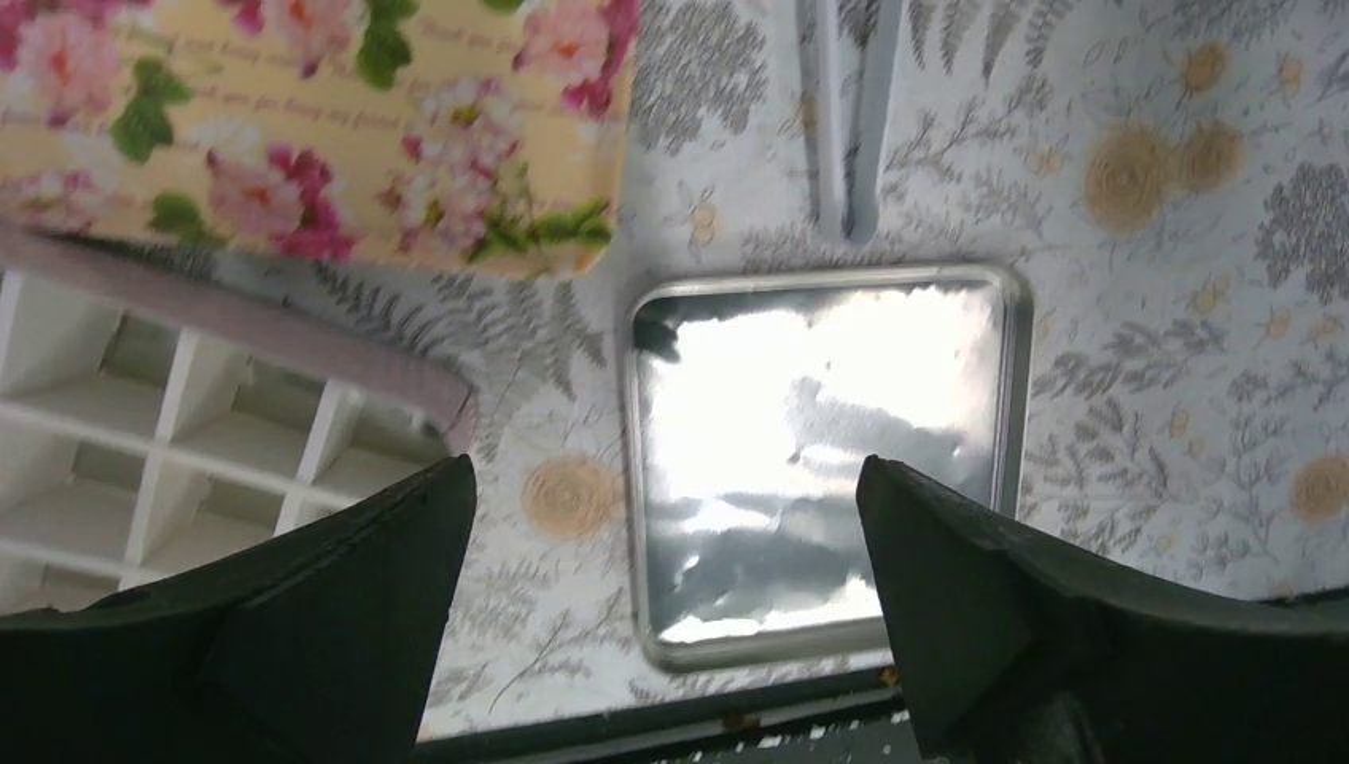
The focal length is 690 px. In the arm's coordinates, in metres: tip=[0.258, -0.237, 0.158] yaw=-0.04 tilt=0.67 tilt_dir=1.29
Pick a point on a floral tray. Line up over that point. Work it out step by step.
Floral tray: at (373, 131)
Where the gripper would land: (610, 357)
Gap right in the image ≈ -0.087 m
Gap up in the image ≈ 0.089 m
Image right, in the arm's axes = (cos(yaw), sin(yaw)) = (cos(-0.04), sin(-0.04)) = (0.999, -0.040)
Image up, in the arm's axes = (-sin(yaw), cos(yaw)) = (0.040, 0.999)
Move = gap right × image right + gap up × image up = -0.087 × (0.999, -0.040) + 0.089 × (0.040, 0.999) = (-0.083, 0.092) m
Goal = tip + move = (0.258, -0.237) + (-0.083, 0.092) = (0.175, -0.145) m
Length of the move = √((-0.083)² + 0.092²) = 0.124 m
Lined up before moving (within 0.02 m)? 0.124 ≥ 0.02, so no
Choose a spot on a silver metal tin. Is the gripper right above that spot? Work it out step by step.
Silver metal tin: at (802, 373)
Where the gripper would land: (610, 357)
Gap right in the image ≈ 0.085 m
Gap up in the image ≈ -0.010 m
Image right, in the arm's axes = (cos(yaw), sin(yaw)) = (cos(-0.04), sin(-0.04)) = (0.999, -0.040)
Image up, in the arm's axes = (-sin(yaw), cos(yaw)) = (0.040, 0.999)
Move = gap right × image right + gap up × image up = 0.085 × (0.999, -0.040) + (-0.010) × (0.040, 0.999) = (0.085, -0.013) m
Goal = tip + move = (0.258, -0.237) + (0.085, -0.013) = (0.343, -0.250) m
Length of the move = √(0.085² + (-0.013)²) = 0.086 m
Lined up (within 0.02 m)? 0.086 ≥ 0.02, so no
